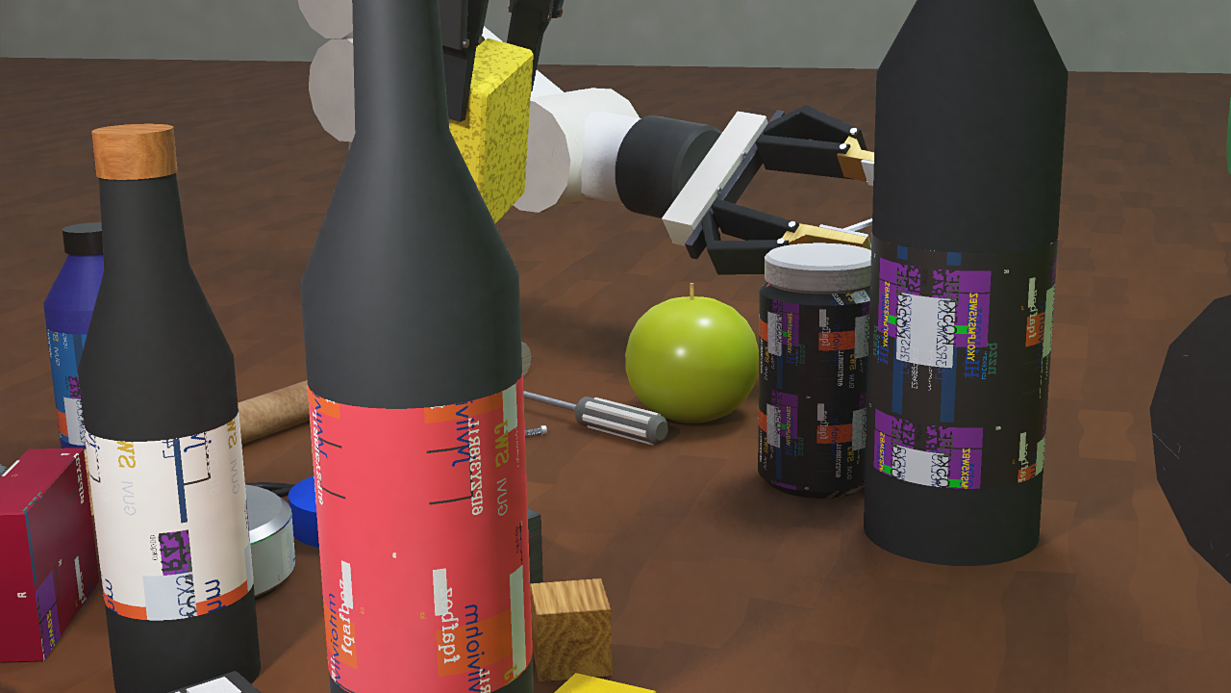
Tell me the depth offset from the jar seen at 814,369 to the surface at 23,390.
10 inches
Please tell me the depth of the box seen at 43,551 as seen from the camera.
26 inches
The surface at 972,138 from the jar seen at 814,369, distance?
7 inches
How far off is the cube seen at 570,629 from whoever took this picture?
25 inches
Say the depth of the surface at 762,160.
41 inches
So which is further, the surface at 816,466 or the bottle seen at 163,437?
The surface at 816,466
